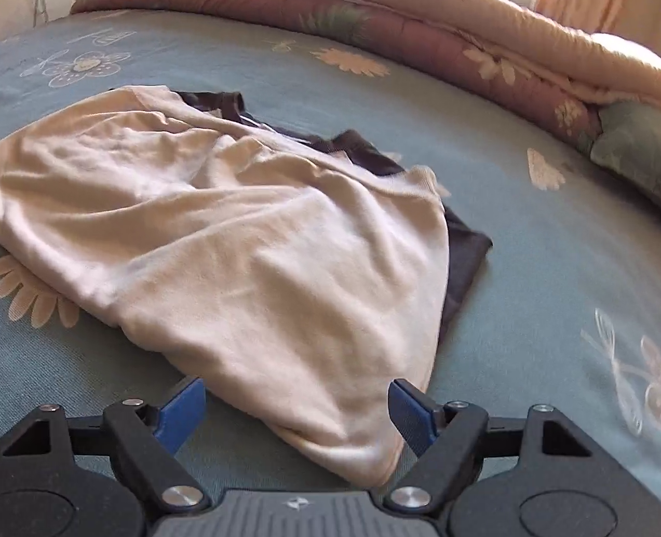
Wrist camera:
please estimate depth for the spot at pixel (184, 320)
0.198 m.
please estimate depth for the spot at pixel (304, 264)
0.243 m.
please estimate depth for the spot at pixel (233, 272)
0.230 m.
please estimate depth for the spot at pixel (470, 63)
0.682 m.
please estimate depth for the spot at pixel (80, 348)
0.190 m.
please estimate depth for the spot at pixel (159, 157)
0.313 m.
